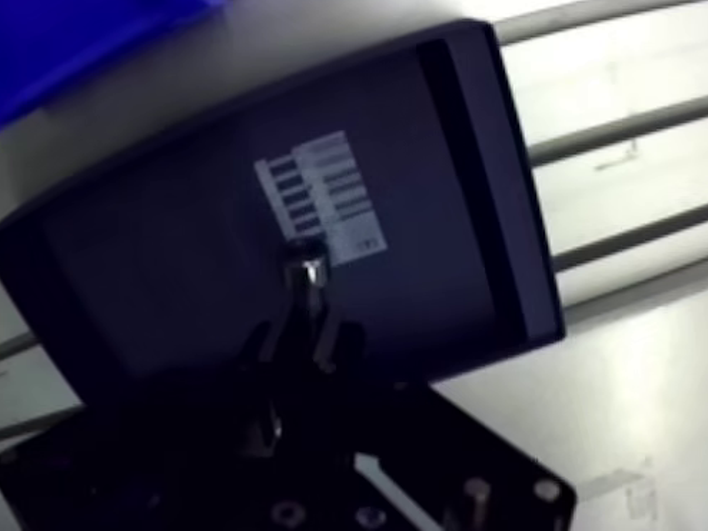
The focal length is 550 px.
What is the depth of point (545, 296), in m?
0.204
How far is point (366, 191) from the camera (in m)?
0.202
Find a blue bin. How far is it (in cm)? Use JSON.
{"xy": [20, 40], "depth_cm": 16.0}
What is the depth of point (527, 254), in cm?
19.5
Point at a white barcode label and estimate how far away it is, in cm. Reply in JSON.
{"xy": [311, 178], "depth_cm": 19.7}
